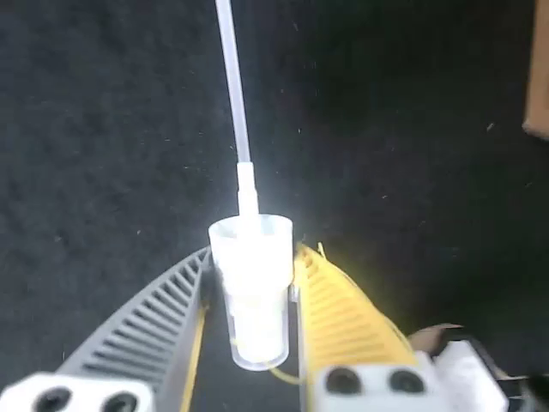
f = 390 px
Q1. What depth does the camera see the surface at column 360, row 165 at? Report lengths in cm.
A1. about 20.1cm

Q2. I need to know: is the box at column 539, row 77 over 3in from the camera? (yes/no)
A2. yes

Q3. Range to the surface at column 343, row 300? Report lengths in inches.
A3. about 4.1in

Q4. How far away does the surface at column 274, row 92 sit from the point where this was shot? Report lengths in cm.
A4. about 18.8cm

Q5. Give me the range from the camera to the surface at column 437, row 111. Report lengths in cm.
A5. about 19.0cm

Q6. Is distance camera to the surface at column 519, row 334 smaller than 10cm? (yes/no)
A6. no

